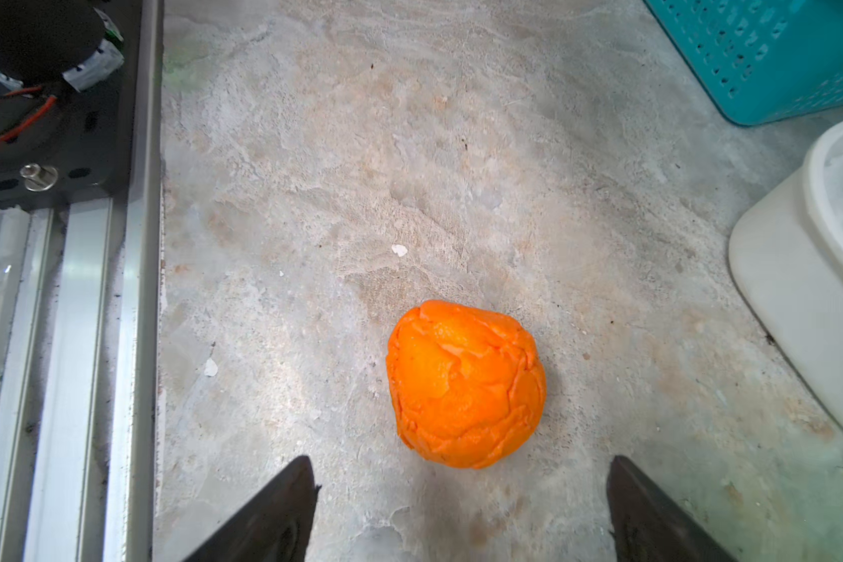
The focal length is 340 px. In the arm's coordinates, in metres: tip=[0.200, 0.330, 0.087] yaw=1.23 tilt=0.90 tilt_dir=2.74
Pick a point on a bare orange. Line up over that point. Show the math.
Bare orange: at (465, 384)
Spot straight below the gripper: (451, 467)
Gap right in the picture ~ 0.003 m
Gap up in the picture ~ 0.024 m
Picture right, in the arm's axes = (cos(yaw), sin(yaw)) = (cos(1.23), sin(1.23)) = (0.334, 0.942)
Picture up, in the arm's axes = (-sin(yaw), cos(yaw)) = (-0.942, 0.334)
Move = gap right * picture right + gap up * picture up = 0.003 * (0.334, 0.942) + 0.024 * (-0.942, 0.334) = (-0.022, 0.011) m
Goal = tip + move = (0.200, 0.330) + (-0.022, 0.011) = (0.178, 0.341) m
Distance to move = sqrt((-0.022)**2 + 0.011**2) = 0.025 m
Lined up before the move (within 0.02 m)? 0.025 >= 0.02, so no
